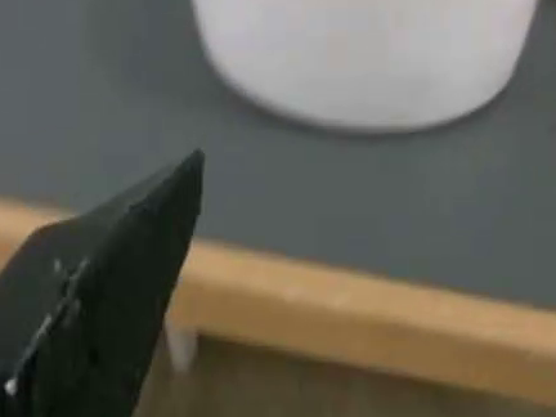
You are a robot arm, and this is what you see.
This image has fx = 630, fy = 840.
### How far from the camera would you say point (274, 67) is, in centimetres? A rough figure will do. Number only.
30

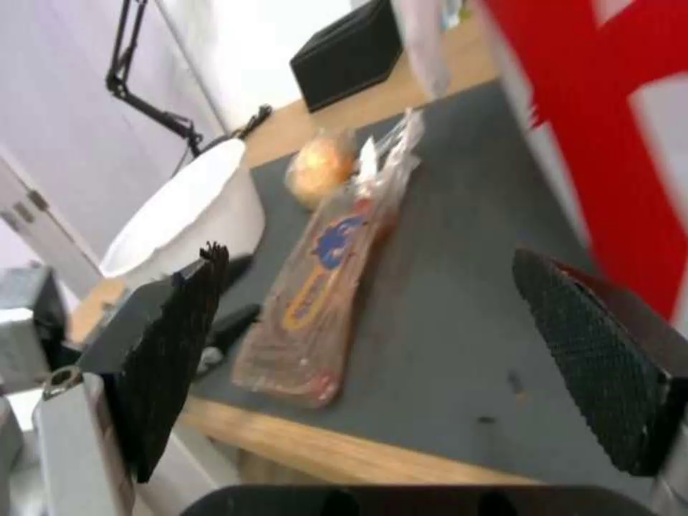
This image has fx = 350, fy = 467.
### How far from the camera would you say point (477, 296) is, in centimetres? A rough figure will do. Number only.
26

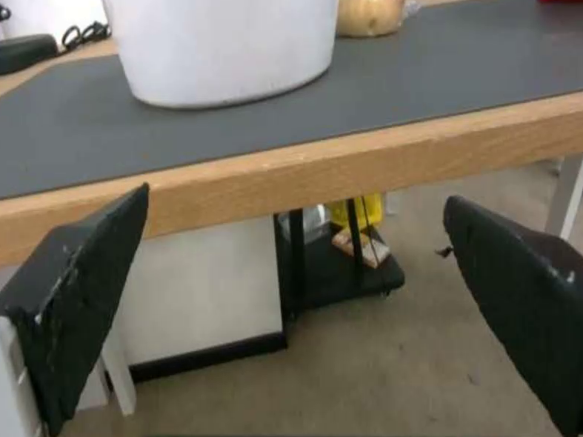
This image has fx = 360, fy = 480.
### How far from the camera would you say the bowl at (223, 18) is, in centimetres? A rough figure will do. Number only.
23

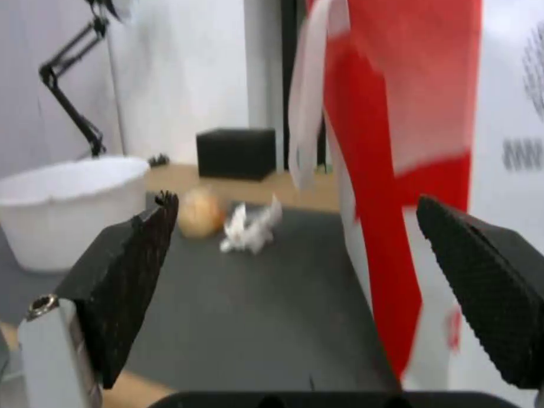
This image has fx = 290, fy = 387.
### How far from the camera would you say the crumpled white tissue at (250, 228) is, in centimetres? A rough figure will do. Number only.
43

